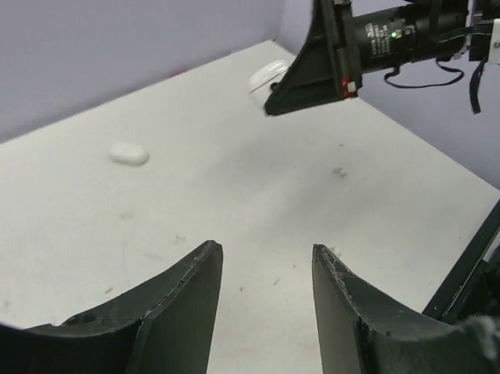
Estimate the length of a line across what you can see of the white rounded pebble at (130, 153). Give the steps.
Actual span ≈ 6.9 cm
Edges: (108, 150), (148, 157)
Apparent span = sqrt((148 - 108)^2 + (157 - 150)^2) = 41 px
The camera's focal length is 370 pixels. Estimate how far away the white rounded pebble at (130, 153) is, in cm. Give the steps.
Distance from the camera = focal length * actual span / apparent span = 370 * 6.9 / 41 = 62.3 cm
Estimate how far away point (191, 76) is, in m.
0.845
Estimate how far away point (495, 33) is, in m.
0.325
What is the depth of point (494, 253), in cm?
68.2
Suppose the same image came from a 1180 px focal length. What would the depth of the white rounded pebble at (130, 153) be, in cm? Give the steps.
Distance from the camera = focal length * actual span / apparent span = 1180 * 6.9 / 41 = 198.6 cm
